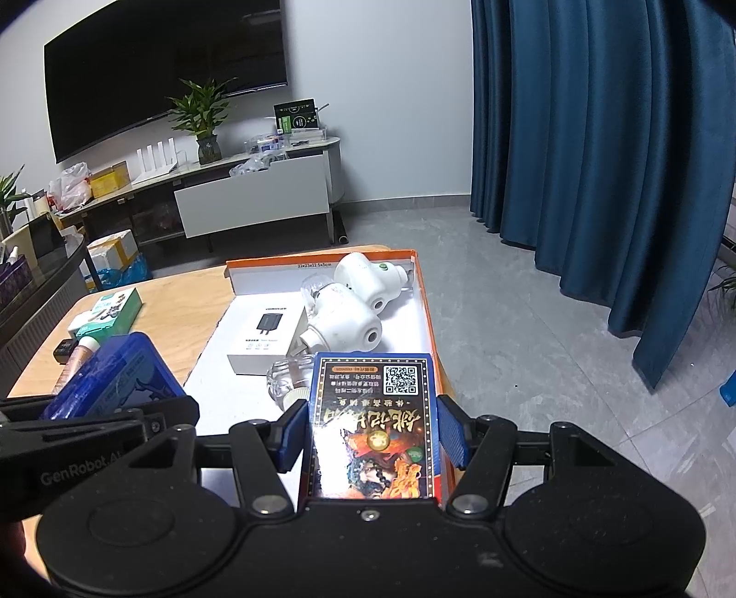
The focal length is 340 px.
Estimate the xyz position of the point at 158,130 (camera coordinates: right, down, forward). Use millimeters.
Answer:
(-1054, -955, 1271)

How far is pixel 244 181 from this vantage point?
113.3 centimetres

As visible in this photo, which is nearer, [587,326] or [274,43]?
[587,326]

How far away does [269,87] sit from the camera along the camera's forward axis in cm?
124.8

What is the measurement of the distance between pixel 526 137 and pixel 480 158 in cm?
36.3

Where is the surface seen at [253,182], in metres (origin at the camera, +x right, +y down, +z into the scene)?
(-0.431, -0.517, 1.141)

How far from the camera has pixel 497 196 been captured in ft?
4.563

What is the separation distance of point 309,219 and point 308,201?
46.1cm

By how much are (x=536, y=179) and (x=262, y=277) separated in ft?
3.974

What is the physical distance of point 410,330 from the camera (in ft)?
1.089

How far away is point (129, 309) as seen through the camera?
15.10 inches

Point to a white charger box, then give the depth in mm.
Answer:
(265, 338), 294 mm

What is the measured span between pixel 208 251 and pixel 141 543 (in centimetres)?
170.4

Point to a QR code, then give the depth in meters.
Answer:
(400, 379), 0.143 meters

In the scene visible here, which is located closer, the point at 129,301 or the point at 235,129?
the point at 129,301

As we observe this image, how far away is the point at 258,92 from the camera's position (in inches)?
51.24

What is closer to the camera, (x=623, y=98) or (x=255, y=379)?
(x=255, y=379)

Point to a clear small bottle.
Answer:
(288, 379)

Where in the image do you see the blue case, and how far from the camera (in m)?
[111,372], 0.120 m

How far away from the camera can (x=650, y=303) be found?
29.70 inches

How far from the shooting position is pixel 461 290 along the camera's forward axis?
3.654 ft
